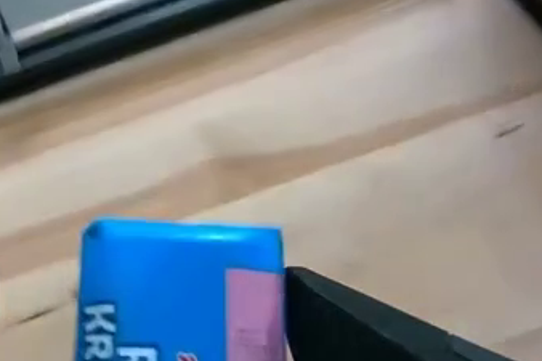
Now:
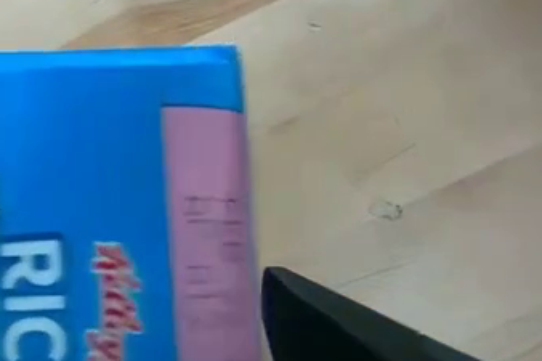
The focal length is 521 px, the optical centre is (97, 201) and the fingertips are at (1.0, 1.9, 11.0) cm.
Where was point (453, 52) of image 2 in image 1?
[490, 224]
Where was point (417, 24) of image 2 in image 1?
[467, 194]
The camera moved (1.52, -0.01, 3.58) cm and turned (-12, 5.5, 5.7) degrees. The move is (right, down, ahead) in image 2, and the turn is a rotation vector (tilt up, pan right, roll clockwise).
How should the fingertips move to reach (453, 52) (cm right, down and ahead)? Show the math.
Match in image 1: (490, 224)
Lens distortion: too large to triangulate
Estimated depth ~ 18.8 cm
Right of the camera ~ 13.0 cm
Down from the camera ~ -5.5 cm
Offset = (right, down, depth) - fingertips = (13.0, -5.5, 18.8) - (1.0, 1.9, 11.0) = (12.0, -7.4, 7.8) cm
Between the fingers? no
